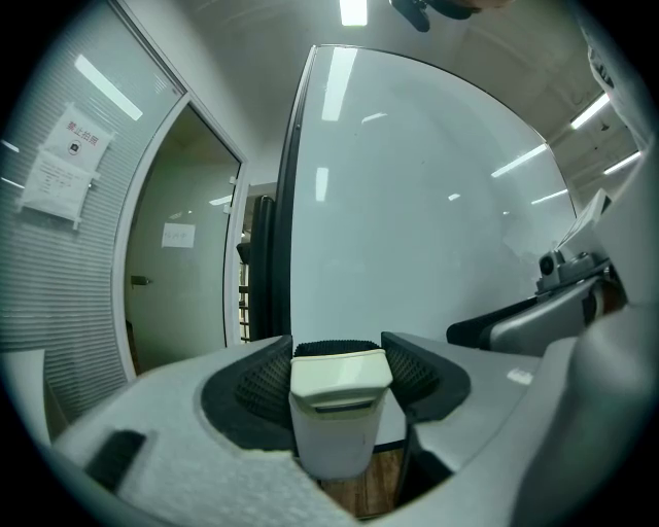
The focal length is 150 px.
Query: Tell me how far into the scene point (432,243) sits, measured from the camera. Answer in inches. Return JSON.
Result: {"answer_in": 6.2}
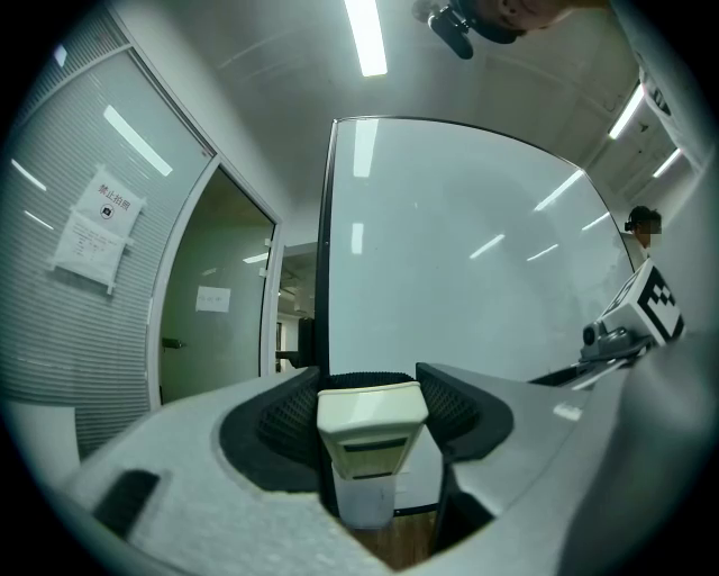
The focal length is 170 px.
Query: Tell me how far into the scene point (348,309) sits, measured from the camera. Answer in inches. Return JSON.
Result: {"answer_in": 9.0}
